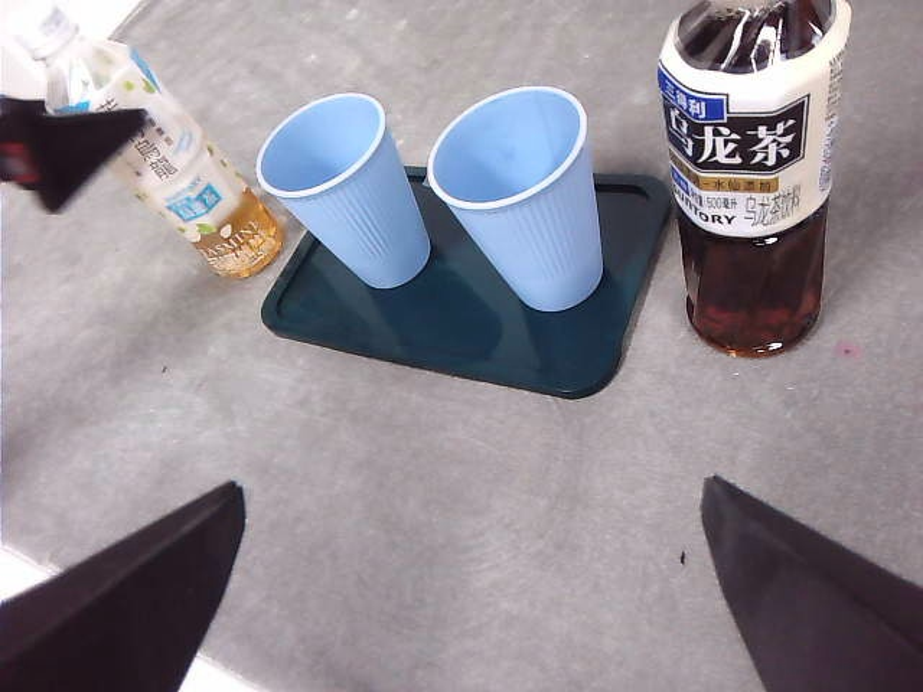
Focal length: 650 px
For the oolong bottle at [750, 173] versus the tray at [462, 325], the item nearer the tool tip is the oolong bottle.
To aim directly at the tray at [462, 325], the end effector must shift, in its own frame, down.
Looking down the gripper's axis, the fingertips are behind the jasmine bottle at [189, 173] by 0.342 m.
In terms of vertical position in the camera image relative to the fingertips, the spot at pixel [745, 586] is further down.
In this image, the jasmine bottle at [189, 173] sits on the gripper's left.
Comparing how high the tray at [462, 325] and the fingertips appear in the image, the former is higher.
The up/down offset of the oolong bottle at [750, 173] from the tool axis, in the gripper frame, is 0.044 m up.
